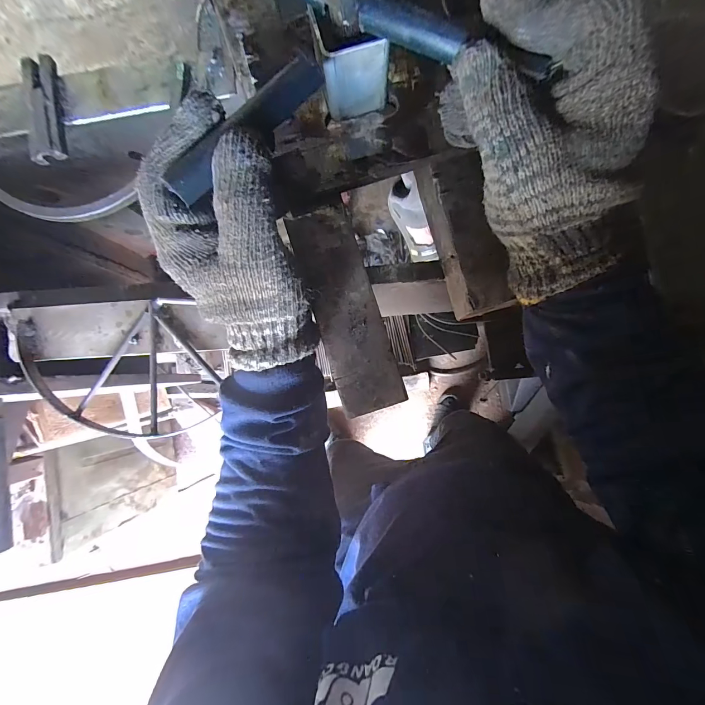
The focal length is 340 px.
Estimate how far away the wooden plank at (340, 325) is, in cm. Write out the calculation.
Endpoints: (313, 212), (378, 411)
Actual span ≈ 15.9 cm
Span in pixels = √((378 − 313)² + (411 − 212)²) = 209 px
Distance = focal length × actual span / span in pixels = 340 × 15.9 / 209 = 25.9 cm
